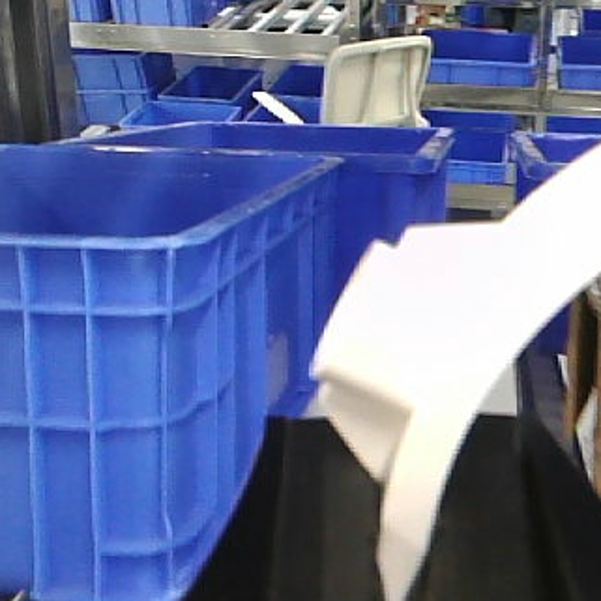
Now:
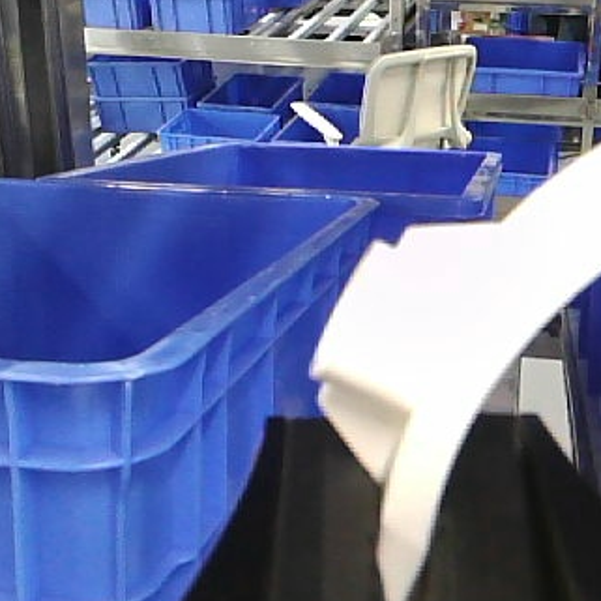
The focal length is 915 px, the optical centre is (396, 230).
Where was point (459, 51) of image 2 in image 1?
[415, 42]
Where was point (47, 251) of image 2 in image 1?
[50, 208]
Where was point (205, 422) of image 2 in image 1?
[219, 296]
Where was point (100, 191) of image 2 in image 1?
[97, 154]
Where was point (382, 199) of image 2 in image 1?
[347, 157]
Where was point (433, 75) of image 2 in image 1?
[391, 65]
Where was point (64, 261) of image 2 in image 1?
[66, 216]
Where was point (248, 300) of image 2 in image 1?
[246, 211]
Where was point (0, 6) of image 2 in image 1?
out of view
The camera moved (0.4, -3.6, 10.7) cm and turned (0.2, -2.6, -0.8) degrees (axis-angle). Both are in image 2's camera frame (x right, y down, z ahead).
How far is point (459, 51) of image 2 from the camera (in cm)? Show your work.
In image 1: (415, 42)
Lens distortion: small
Without the rotation = (415, 42) rotated by (-0.2, 2.6, 0.8) degrees = (459, 46)
Parallax in y = 46 - 51 = -5 px, too small to triangulate
Depth: about 273.0 cm
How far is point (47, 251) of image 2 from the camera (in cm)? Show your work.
In image 1: (50, 208)
Lens distortion: small
Without the rotation = (50, 208) rotated by (-0.2, 2.6, 0.8) degrees = (97, 207)
Parallax in x = 97 - 47 = 50 px
Pixels from centre = 97 - 396 = -299 px
Depth = (focal length * move right - pixels from centre * move ahead) / parallax = (915 * 0.4 - (-299) * 10.7) / 50 = (366 - (-3199.3)) / 50 = 3565.3 / 50 = 71.3 cm
